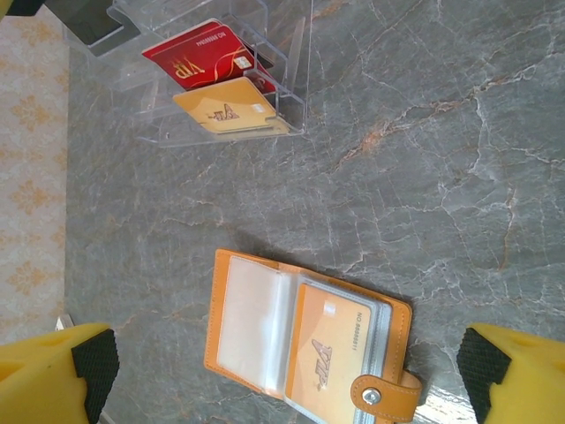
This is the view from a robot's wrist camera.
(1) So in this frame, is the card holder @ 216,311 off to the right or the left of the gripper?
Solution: left
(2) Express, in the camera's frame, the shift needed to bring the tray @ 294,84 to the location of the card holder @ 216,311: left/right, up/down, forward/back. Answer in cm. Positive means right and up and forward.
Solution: [-6.2, -17.5, +1.9]
